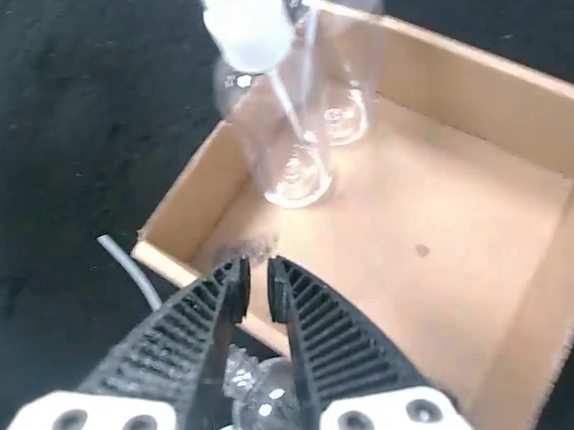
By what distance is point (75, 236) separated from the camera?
0.786 feet

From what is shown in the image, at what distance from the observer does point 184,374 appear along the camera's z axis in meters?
0.087

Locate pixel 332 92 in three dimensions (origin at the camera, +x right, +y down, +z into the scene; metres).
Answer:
(0.025, -0.067, 0.238)

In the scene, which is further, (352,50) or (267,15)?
(352,50)

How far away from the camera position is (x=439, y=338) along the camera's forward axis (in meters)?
0.196

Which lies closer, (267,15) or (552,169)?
(267,15)

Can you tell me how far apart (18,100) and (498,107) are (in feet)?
0.913

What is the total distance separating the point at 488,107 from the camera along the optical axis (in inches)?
7.93

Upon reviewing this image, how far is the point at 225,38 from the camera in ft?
0.425

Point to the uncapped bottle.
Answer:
(261, 400)

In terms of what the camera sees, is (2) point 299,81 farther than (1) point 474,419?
No

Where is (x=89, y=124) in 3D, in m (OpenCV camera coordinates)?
(-0.121, -0.056, 0.264)

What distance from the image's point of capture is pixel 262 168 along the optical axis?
0.672ft

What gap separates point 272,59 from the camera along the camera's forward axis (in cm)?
13.5

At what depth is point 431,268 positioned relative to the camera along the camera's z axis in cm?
20.7

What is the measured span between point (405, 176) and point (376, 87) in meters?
0.052

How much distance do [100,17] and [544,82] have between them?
27.1 centimetres

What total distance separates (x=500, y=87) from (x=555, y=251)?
76 millimetres
